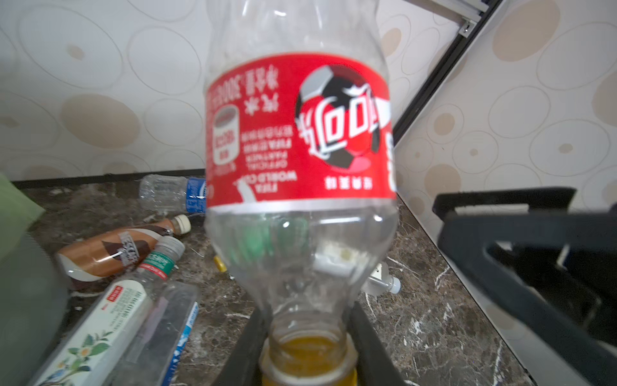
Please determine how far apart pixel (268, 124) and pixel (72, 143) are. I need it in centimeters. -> The distance is about 52.7 cm.
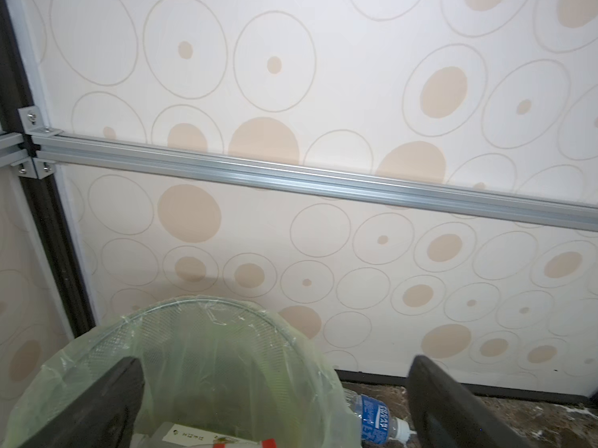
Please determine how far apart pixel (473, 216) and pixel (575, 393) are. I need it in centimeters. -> The distance is about 59.8 cm.
